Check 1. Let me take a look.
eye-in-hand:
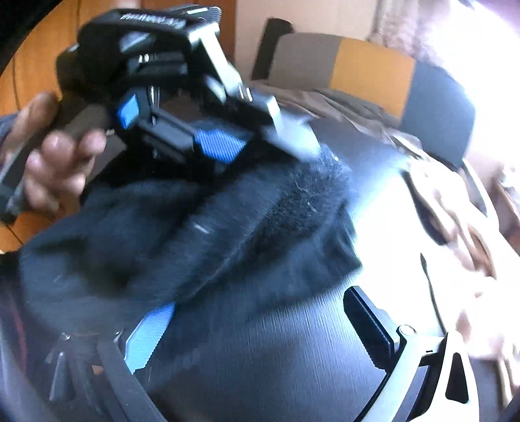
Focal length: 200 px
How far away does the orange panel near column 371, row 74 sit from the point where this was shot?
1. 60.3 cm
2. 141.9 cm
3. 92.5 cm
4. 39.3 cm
1
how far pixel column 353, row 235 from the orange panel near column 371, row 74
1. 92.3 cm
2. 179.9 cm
1
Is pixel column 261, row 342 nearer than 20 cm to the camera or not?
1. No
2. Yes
2
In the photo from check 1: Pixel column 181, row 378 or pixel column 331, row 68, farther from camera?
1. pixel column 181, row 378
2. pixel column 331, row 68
2
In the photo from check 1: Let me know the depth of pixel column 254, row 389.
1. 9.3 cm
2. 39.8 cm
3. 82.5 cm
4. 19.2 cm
1
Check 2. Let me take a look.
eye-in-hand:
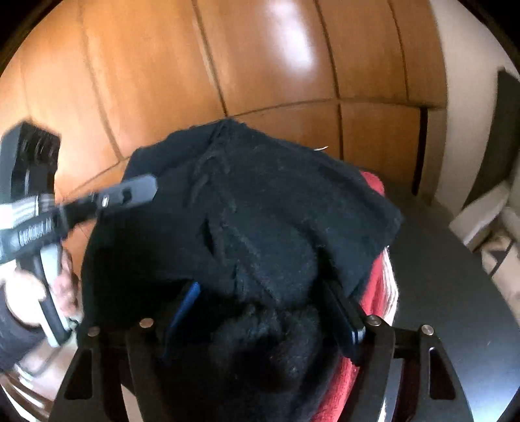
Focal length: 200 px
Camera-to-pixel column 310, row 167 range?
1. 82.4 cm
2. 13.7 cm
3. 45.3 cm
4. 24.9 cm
2
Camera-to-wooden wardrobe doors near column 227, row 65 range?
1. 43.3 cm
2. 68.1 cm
1
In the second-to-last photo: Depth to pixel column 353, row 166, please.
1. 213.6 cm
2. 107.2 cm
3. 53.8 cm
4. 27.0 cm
4
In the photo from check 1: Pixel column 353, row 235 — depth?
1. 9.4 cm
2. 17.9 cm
2
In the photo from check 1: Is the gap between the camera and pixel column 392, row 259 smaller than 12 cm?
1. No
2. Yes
1
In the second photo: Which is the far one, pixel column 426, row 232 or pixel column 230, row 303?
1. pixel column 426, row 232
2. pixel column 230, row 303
1
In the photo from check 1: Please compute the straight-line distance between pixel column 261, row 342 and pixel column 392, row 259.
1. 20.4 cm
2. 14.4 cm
2
